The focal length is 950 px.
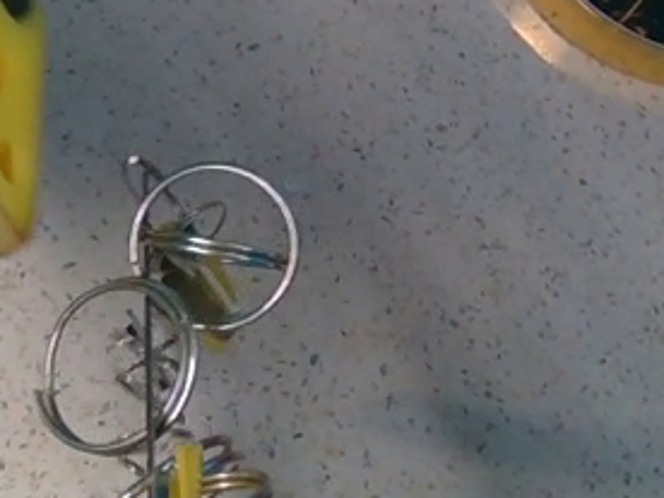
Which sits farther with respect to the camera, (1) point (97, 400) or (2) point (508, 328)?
(2) point (508, 328)

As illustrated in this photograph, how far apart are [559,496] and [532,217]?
4.40 inches

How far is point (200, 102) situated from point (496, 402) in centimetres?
16.5

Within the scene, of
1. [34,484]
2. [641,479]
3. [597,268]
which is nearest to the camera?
[34,484]

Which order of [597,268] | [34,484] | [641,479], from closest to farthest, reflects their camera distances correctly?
[34,484]
[641,479]
[597,268]

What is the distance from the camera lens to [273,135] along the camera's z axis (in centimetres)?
38.5

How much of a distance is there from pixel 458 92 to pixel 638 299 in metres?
0.112

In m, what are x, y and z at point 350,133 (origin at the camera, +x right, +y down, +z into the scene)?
(0.006, -0.047, 0.395)

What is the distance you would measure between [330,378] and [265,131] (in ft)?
0.343

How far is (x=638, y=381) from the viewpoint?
0.387 m

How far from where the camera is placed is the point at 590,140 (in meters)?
0.425

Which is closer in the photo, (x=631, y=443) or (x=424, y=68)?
(x=631, y=443)

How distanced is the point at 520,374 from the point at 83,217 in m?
0.177

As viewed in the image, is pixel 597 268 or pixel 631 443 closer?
pixel 631 443

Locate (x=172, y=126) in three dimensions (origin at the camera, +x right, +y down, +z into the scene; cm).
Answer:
(-6.5, -4.9, 37.5)

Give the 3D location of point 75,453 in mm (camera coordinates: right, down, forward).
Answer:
(-88, 71, 316)

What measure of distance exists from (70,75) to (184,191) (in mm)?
67

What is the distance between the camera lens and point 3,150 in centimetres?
14.0

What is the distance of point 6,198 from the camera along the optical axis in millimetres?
139

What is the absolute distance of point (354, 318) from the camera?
364mm

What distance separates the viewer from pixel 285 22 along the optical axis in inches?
16.06

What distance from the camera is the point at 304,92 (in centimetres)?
39.7

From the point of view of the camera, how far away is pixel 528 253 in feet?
1.298
